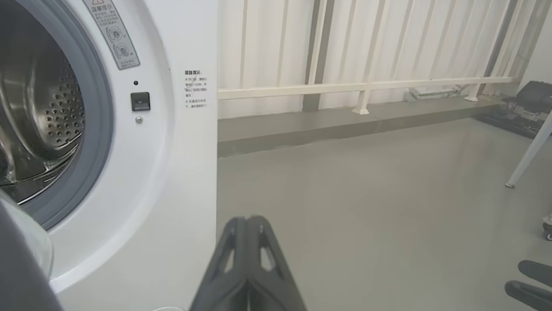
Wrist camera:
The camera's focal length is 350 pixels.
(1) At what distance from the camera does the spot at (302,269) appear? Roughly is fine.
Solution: 84 centimeters
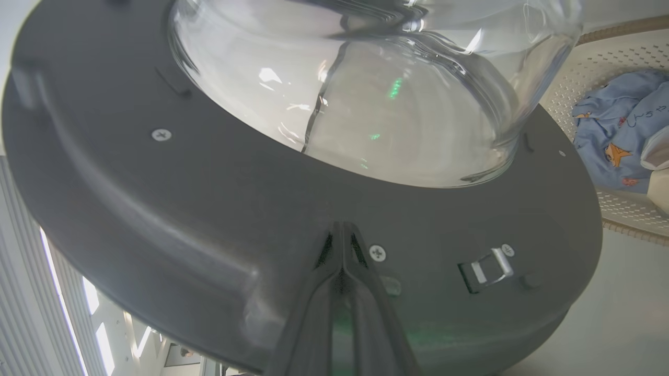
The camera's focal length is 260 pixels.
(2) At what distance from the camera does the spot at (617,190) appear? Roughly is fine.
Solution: 37 centimeters
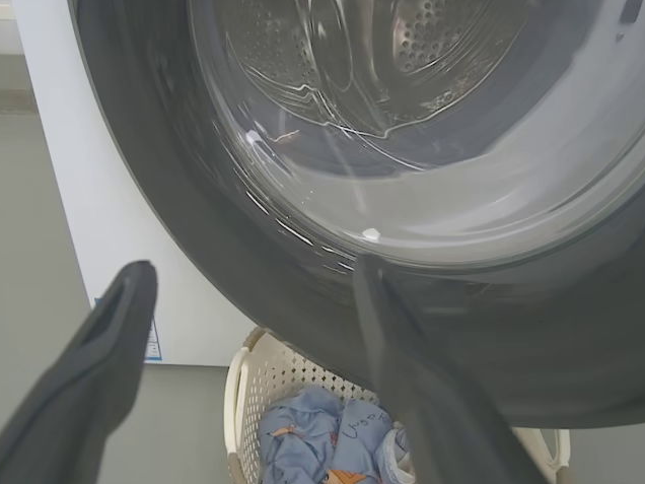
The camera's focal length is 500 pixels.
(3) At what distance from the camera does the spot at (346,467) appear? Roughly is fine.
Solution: 52 centimeters
